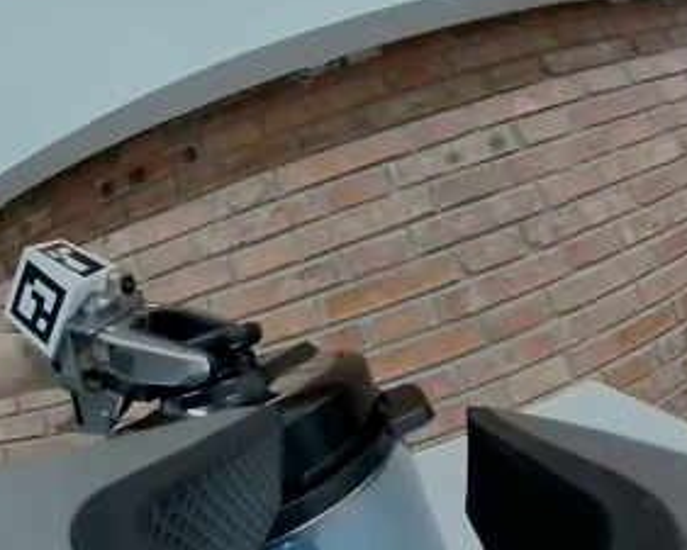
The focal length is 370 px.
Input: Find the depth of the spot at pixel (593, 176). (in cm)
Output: 57.0 cm
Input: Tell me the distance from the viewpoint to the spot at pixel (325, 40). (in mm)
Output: 511 mm
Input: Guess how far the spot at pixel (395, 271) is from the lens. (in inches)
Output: 23.7 in
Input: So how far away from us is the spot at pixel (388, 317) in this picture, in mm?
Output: 601 mm
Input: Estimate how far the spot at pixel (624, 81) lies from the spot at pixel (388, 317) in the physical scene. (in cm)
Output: 67.1 cm
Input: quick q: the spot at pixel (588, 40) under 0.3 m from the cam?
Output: No
